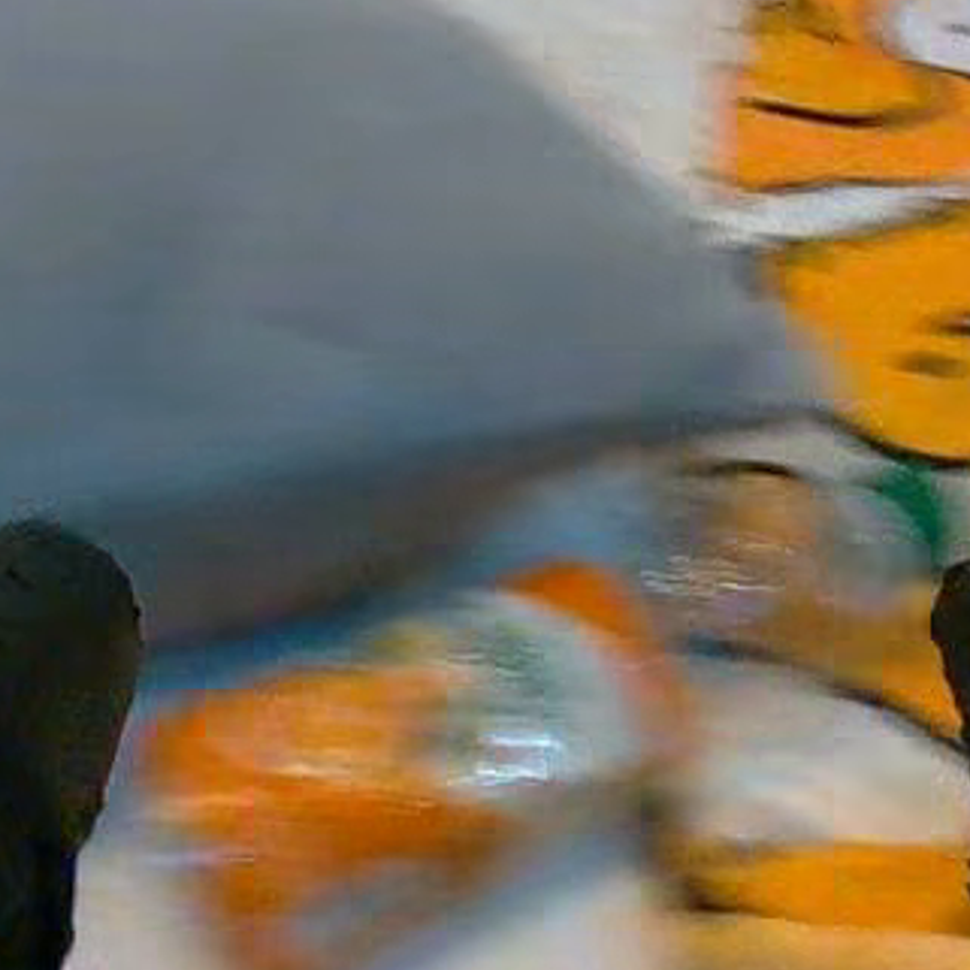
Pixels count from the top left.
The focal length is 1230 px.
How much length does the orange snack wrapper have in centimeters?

Roughly 9.0 centimetres at its longest.

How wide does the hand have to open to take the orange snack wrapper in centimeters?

4.6 centimetres or so.

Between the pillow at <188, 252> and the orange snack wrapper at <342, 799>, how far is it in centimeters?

Roughly 9.1 centimetres.

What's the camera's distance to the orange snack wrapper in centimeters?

19.5 centimetres, roughly.

